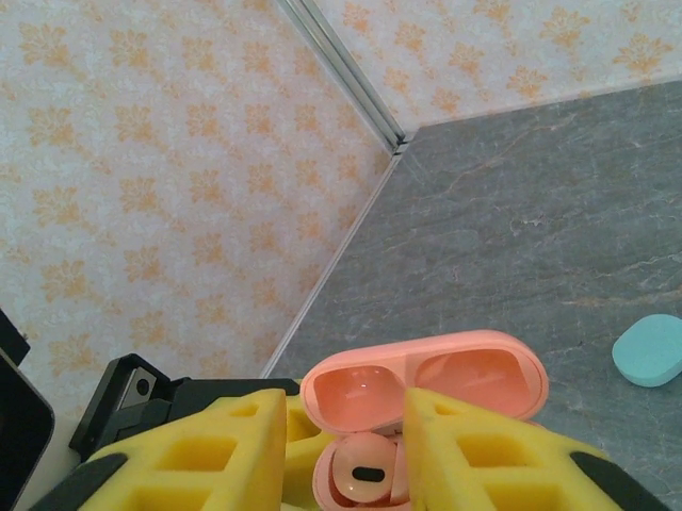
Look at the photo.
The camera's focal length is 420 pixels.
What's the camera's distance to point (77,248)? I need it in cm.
52.5 cm.

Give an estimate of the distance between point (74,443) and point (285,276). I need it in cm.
59.1 cm.

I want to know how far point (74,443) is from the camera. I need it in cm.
13.7 cm.

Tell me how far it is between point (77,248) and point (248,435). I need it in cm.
56.0 cm.

